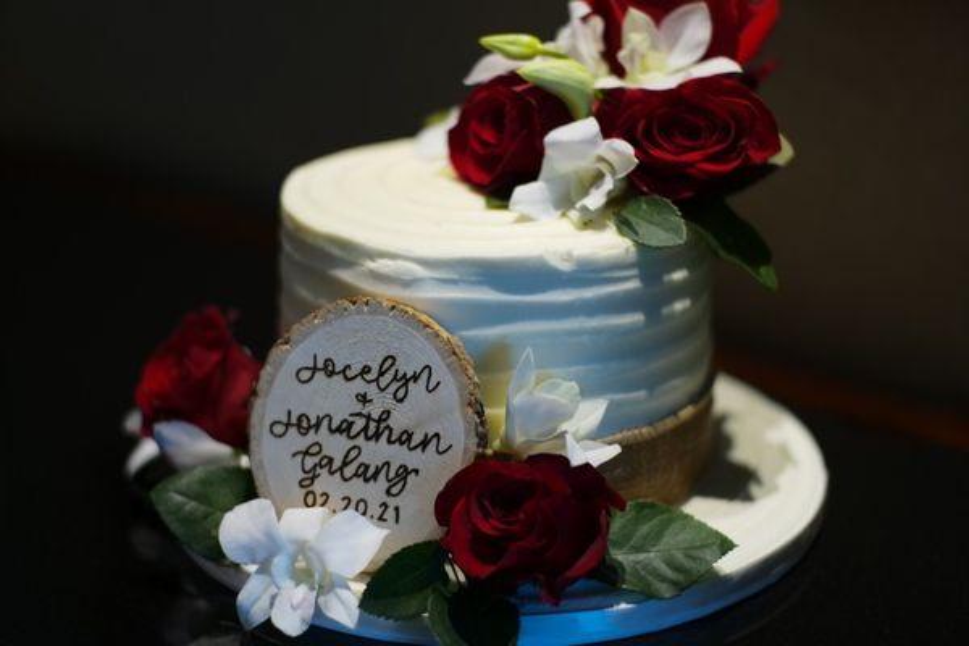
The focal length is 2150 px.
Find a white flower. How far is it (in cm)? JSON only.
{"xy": [297, 562], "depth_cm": 72.7}
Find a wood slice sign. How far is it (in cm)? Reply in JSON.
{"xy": [365, 417], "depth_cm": 73.3}
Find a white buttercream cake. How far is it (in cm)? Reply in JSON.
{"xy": [501, 281], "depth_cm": 72.8}
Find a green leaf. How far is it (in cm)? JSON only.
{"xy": [662, 549], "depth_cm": 72.7}
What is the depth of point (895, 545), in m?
0.813
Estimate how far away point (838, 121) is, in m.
0.978
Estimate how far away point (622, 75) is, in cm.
78.0
